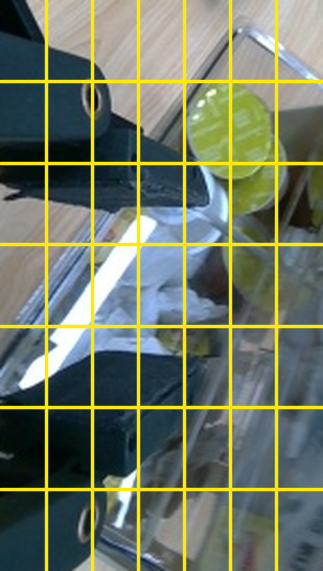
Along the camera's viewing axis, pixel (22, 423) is 85 mm out.
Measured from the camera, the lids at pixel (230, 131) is 248 mm away.
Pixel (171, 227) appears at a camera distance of 225 mm.
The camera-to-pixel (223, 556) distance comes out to 147 mm.
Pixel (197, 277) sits 237 mm from the camera.
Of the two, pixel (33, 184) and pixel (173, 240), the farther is pixel (173, 240).
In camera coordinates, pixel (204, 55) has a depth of 367 mm.
